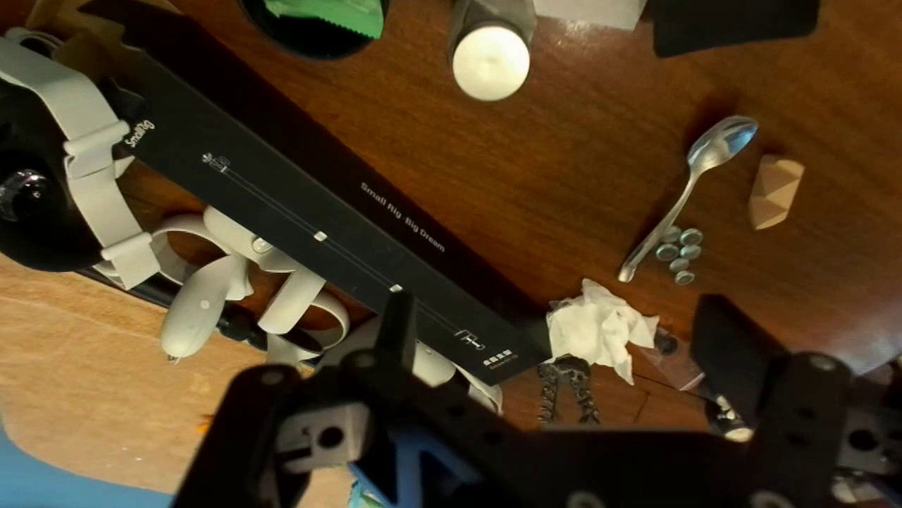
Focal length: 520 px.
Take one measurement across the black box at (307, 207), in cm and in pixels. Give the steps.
Real size ≈ 43.9 cm
Edge pixels: (126, 59), (513, 376)
Apparent size = √((513 - 126)² + (376 - 59)²) = 500 px
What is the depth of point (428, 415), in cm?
9.0
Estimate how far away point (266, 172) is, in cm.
38.6
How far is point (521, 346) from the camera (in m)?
0.530
